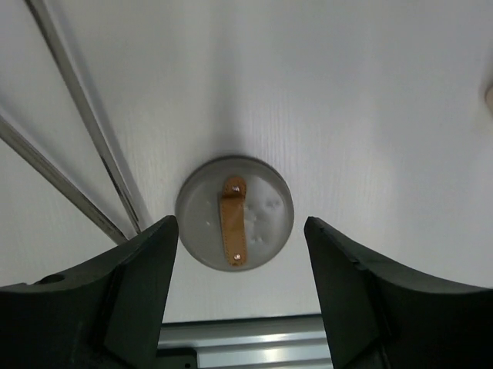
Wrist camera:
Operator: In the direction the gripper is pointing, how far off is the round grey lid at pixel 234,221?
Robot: around 0.059 metres
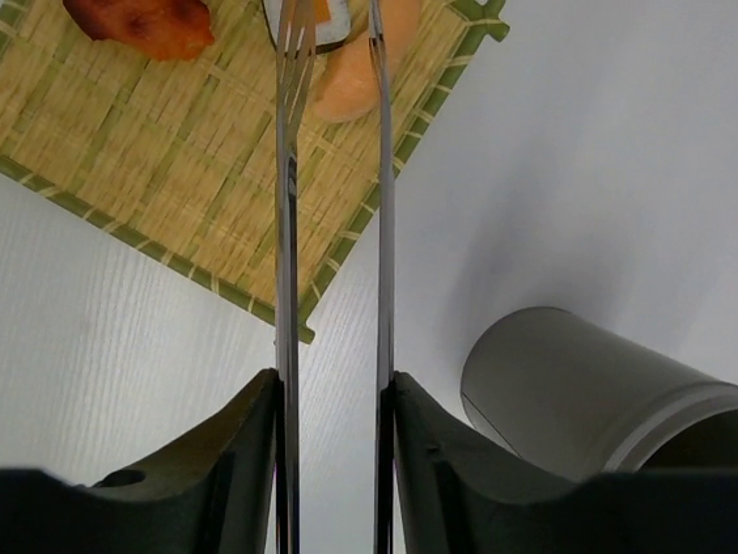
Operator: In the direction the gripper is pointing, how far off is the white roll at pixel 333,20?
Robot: around 0.201 metres
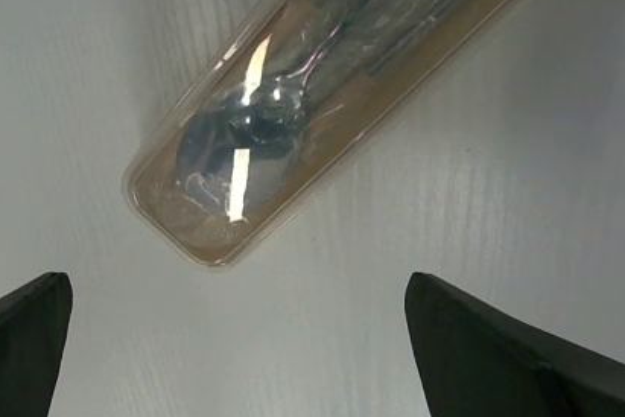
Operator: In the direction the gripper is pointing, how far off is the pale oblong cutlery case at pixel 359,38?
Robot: around 0.069 metres
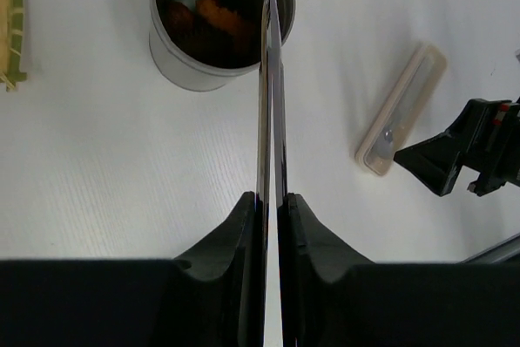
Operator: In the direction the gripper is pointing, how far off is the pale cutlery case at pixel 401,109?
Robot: around 0.276 metres
